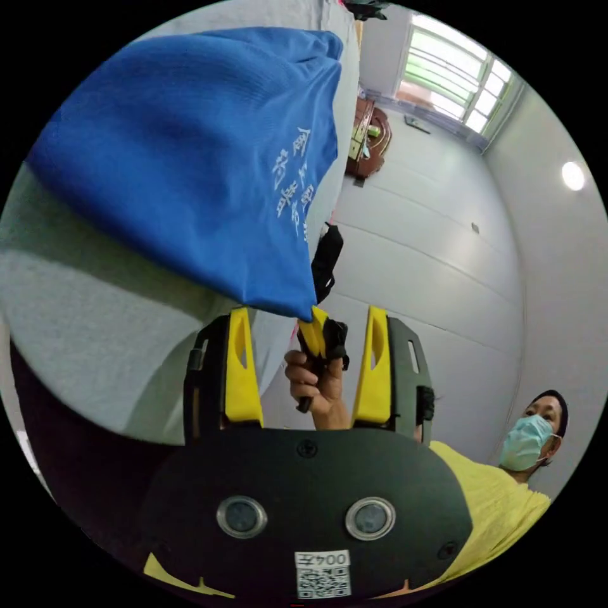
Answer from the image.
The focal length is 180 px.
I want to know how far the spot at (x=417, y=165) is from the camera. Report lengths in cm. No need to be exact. 153 centimeters
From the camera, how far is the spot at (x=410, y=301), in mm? 1252 millimeters
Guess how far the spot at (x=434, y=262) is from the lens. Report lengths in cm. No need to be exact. 131 centimeters
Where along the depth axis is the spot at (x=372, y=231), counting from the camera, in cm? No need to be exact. 134 centimeters
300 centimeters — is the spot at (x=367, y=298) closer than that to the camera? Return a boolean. true
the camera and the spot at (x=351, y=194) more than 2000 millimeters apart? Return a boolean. false
